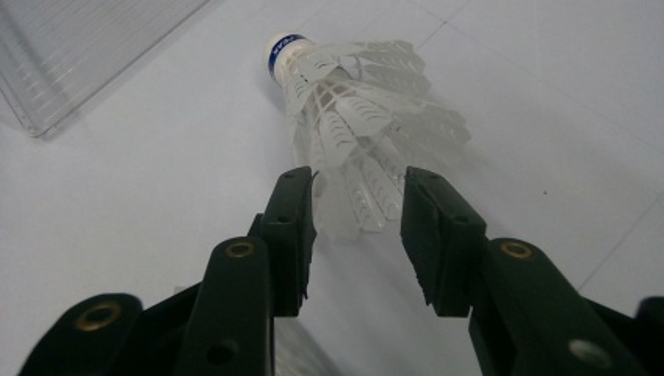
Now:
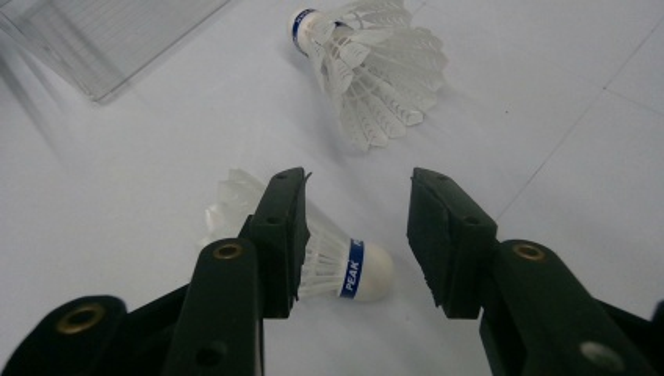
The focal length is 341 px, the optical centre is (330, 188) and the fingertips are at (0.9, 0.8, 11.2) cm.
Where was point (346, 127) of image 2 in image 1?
[332, 205]
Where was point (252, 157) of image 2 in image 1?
[215, 228]
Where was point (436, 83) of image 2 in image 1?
[453, 158]
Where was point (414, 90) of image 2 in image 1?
[422, 155]
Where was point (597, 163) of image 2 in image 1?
out of view
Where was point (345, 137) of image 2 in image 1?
[330, 218]
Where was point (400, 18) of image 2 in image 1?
[413, 83]
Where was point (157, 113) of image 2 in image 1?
[107, 157]
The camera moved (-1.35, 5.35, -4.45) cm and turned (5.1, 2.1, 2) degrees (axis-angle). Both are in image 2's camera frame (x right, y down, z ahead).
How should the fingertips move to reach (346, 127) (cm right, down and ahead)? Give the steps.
Match in image 1: (332, 205)
Lens distortion: small
Corrected for the turn = (332, 205) rotated by (-5.1, -2.1, -2) degrees = (321, 236)
Shift in y = 236 - 127 = 109 px
Pixels from centre = 236 - 188 = 48 px
Depth = (focal length * move down - pixels from centre * move ahead) / shift = (341 * 5.35 - 48 * (-4.45)) / 109 = (1824.35 - (-213.6)) / 109 = 2037.95 / 109 = 18.7 cm
Right of the camera = (x - centre x) * depth / focal length = (346 - 330) * 18.7 / 341 = 0.9 cm
Down from the camera = (y - centre y) * depth / focal length = (127 - 188) * 18.7 / 341 = -3.3 cm
From the fingertips = (right, down, depth) - fingertips = (0.9, -3.3, 18.7) - (0.9, 0.8, 11.2) = (0.0, -4.1, 7.5) cm
If I closed now, would that point be between the fingertips? no
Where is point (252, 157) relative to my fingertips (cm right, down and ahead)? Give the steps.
Match in image 1: (215, 228)
Lens distortion: small
Corrected for the turn = (215, 228) rotated by (-5.1, -2.1, -2) degrees = (201, 264)
Shift in y = 264 - 157 = 107 px
Pixels from centre = 264 - 188 = 76 px
Depth = (focal length * move down - pixels from centre * move ahead) / shift = (341 * 5.35 - 76 * (-4.45)) / 107 = (1824.35 - (-338.2)) / 107 = 2162.55 / 107 = 20.2 cm
Right of the camera = (x - centre x) * depth / focal length = (252 - 330) * 20.2 / 341 = -4.6 cm
Down from the camera = (y - centre y) * depth / focal length = (157 - 188) * 20.2 / 341 = -1.8 cm
From the fingertips = (right, down, depth) - fingertips = (-4.6, -1.8, 20.2) - (0.9, 0.8, 11.2) = (-5.5, -2.6, 9.0) cm
If I closed now, would that point be between the fingertips? no
